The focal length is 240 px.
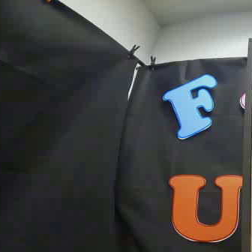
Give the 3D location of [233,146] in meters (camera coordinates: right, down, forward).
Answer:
(0.423, 0.090, 0.881)

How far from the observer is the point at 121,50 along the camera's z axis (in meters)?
1.221

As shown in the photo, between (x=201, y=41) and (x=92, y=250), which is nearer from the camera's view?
(x=92, y=250)

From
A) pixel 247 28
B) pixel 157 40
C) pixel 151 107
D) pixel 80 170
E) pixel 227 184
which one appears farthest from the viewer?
pixel 157 40

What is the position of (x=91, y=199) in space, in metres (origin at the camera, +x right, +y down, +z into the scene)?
(-0.155, 0.309, 0.936)

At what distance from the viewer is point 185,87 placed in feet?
3.805

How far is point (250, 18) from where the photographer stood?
1650 mm

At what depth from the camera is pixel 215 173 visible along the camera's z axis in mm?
852

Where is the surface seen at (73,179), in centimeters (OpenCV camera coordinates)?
(-21.8, 21.1, 92.6)

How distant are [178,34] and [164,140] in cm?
132.9

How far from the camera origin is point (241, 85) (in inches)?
40.51

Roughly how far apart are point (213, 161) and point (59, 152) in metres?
0.619

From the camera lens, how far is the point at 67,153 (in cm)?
94.5

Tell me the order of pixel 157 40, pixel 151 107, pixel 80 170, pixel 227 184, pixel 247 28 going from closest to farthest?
pixel 227 184 → pixel 80 170 → pixel 151 107 → pixel 247 28 → pixel 157 40

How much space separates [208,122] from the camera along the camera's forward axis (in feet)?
3.273

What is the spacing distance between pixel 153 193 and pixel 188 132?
327 mm

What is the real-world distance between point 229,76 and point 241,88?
0.101 m

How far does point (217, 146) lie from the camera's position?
91.6 cm

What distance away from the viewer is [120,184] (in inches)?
40.25

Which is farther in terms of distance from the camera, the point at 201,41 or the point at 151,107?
the point at 201,41

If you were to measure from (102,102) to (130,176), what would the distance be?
0.390 m

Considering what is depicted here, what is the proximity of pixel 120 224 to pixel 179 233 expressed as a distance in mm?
270

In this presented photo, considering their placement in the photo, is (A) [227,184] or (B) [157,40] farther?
(B) [157,40]
